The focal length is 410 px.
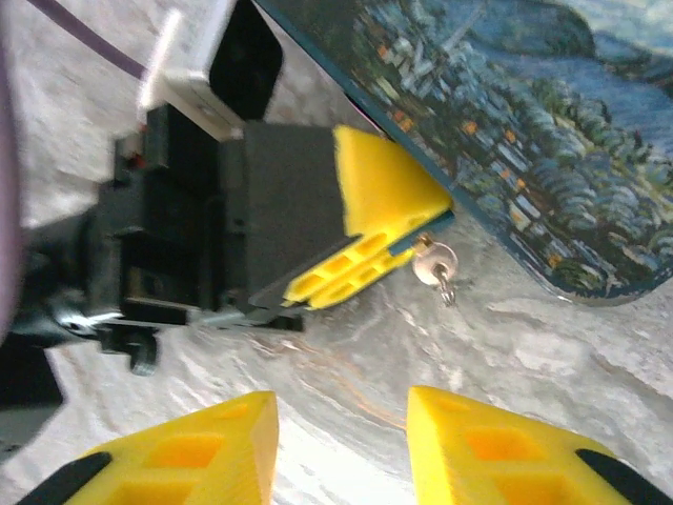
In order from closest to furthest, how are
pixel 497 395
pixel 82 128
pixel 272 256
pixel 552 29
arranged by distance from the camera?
1. pixel 552 29
2. pixel 272 256
3. pixel 497 395
4. pixel 82 128

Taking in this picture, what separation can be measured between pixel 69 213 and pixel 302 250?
295mm

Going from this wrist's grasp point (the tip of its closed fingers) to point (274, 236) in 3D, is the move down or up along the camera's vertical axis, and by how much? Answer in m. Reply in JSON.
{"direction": "up", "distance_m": 0.040}

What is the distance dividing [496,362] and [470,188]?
0.093 meters

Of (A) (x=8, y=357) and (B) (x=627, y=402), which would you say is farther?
(A) (x=8, y=357)

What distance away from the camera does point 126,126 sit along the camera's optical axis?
0.301 metres

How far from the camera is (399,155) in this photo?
125 millimetres

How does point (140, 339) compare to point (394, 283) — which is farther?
point (394, 283)

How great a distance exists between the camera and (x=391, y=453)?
0.587 ft

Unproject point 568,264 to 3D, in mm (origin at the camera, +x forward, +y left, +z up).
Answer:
(85, -48, -2)

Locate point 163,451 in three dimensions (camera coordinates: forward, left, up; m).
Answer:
(0.070, 0.030, -0.034)

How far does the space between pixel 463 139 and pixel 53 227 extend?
0.157m

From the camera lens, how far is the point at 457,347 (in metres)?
0.170

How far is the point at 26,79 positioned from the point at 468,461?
0.495 metres

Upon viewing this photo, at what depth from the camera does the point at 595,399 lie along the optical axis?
0.476ft

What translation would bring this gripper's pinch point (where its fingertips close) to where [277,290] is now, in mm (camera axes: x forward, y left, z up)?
(30, 19, 24)

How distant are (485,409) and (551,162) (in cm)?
5.3

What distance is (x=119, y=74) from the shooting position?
0.313m

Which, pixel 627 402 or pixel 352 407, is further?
pixel 352 407

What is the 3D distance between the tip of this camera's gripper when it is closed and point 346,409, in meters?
0.105

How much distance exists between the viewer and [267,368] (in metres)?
0.216

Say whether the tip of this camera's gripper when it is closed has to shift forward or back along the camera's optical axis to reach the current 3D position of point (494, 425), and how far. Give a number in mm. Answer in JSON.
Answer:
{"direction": "back", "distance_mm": 22}

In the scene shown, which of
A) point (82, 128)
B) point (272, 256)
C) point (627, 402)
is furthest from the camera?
point (82, 128)

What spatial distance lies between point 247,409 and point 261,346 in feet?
0.470

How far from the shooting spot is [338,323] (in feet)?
0.652

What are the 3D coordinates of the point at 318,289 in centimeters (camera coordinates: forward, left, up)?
(14.7, 0.7, -1.3)

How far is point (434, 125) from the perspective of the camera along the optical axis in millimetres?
103
